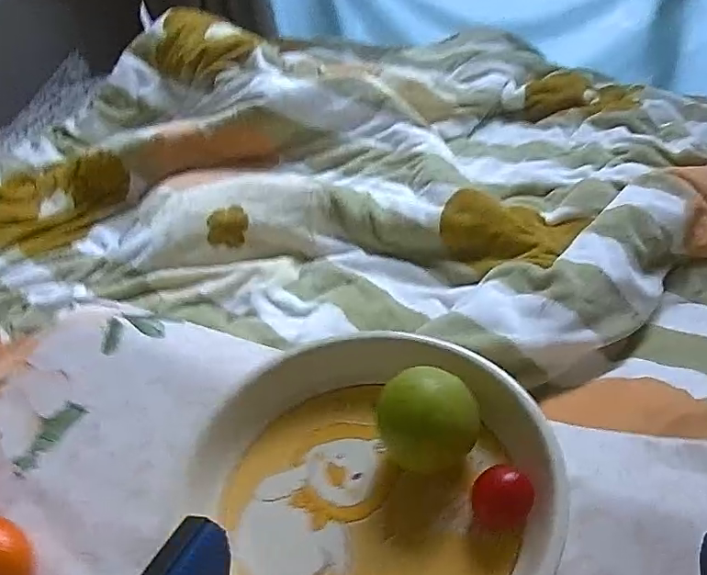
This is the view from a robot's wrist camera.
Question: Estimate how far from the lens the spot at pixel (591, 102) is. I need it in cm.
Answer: 95.1

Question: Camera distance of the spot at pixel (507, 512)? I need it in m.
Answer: 0.241

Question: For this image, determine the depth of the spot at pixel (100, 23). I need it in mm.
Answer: 1377

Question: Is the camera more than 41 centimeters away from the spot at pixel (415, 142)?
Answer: Yes

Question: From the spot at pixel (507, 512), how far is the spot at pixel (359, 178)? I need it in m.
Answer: 0.655

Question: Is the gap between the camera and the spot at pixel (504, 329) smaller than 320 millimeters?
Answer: No

